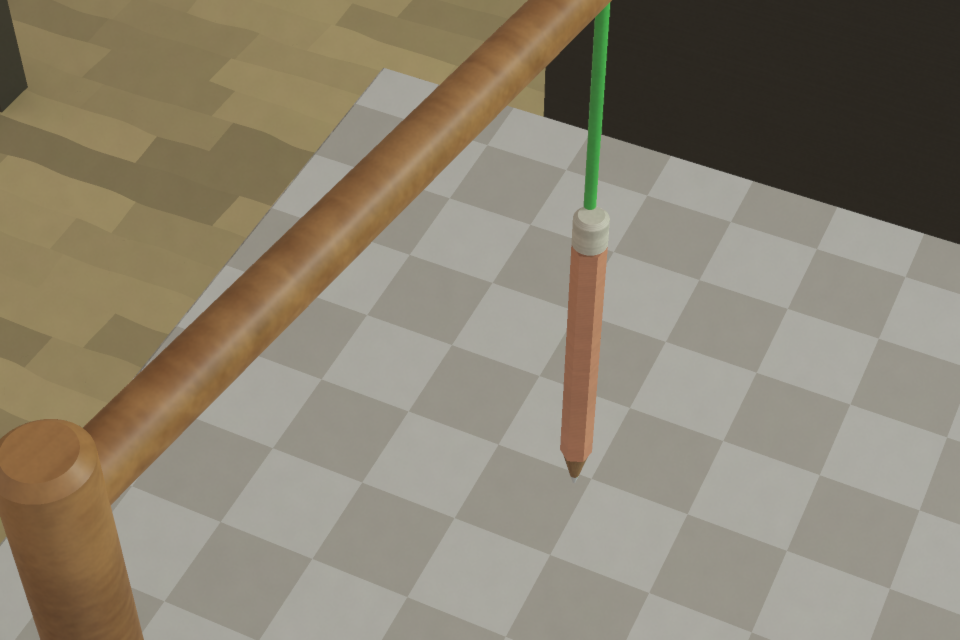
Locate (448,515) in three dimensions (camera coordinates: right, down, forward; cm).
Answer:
(-1.3, 8.1, 74.0)

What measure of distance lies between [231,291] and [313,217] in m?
0.019

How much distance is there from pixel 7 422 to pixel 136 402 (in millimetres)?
1716

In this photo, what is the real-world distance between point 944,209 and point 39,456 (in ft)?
3.278

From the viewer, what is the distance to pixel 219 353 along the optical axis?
262 millimetres

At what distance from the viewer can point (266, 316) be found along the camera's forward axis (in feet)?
0.879

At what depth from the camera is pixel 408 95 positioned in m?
0.924

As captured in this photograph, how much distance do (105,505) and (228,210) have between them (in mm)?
1906

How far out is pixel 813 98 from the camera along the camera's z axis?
1150 millimetres

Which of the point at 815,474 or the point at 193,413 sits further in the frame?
the point at 815,474

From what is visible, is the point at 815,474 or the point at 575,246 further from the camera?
the point at 815,474

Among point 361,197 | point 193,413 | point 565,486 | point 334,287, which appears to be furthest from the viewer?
point 334,287

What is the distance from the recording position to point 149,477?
2.470ft

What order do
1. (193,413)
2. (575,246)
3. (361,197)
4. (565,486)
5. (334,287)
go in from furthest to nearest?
(334,287), (565,486), (575,246), (361,197), (193,413)

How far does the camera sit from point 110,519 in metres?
0.250

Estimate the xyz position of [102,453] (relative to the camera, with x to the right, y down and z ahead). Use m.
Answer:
(-0.053, 0.019, 0.249)

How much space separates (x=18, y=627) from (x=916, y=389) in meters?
0.396

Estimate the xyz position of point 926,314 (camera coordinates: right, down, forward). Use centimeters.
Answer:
(20.6, -0.3, 81.8)

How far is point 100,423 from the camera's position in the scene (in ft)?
0.826

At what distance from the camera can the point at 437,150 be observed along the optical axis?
0.960 ft

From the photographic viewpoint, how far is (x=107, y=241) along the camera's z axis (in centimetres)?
209.4

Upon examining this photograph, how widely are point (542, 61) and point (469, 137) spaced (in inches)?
0.90

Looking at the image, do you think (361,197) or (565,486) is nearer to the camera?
(361,197)
